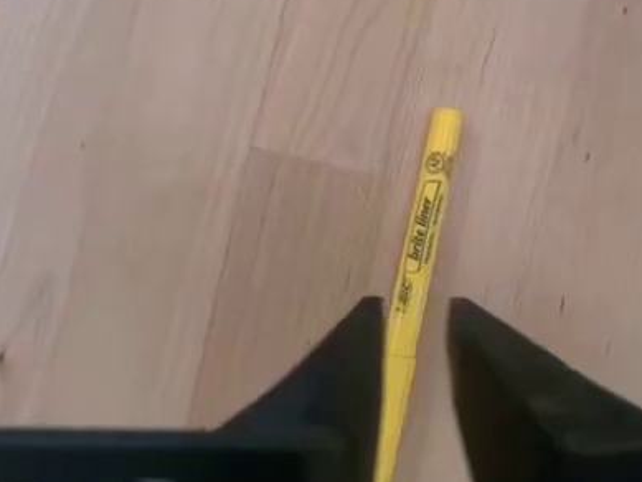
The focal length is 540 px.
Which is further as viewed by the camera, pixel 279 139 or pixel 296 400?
pixel 279 139

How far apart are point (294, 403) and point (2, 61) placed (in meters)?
0.160

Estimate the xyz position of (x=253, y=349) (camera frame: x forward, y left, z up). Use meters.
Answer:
(0.161, 0.020, -0.032)

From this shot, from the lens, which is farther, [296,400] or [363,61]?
[363,61]

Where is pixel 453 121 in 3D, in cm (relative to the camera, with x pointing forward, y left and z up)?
(15.4, -3.8, 3.5)

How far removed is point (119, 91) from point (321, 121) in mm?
62

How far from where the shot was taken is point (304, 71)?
0.165 metres

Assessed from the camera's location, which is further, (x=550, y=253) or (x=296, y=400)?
(x=550, y=253)

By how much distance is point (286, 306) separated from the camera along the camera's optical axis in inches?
6.33

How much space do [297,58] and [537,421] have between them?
13.3cm

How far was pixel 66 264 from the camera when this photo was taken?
166 millimetres

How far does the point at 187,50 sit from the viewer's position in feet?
0.551

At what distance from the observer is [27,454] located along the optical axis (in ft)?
0.121

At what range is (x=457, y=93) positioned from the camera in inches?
6.36

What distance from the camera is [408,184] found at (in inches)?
6.33

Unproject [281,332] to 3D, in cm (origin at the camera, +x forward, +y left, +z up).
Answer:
(16.0, 1.1, -2.7)

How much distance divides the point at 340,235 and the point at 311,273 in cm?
1.4

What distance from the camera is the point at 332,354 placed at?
0.268ft

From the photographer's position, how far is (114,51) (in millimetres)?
169

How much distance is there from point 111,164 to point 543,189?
0.131 metres

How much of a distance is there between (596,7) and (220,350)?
15.5 centimetres
